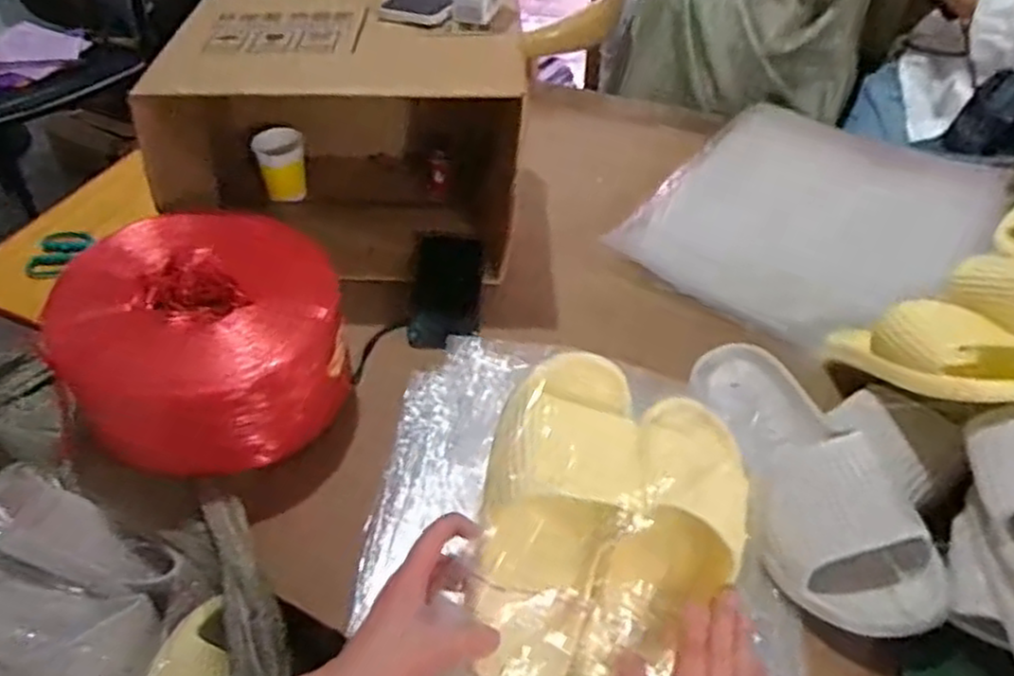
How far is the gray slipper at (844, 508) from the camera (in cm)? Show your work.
Edges: (702, 355), (941, 624)
Physical size across the line of sight ≈ 29.0 cm
Apparent size = √((941 - 702)² + (624 - 355)²) = 360 px
Focal length ≈ 730 px
Distance from the camera = focal length · physical size / apparent size = 730 · 29.0 / 360 = 58.8 cm
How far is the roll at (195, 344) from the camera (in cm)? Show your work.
Edges: (39, 346), (345, 346)
Physical size across the line of sight ≈ 30.1 cm
Apparent size = 345 - 39 = 306 px
Distance from the camera = focal length · physical size / apparent size = 730 · 30.1 / 306 = 71.8 cm
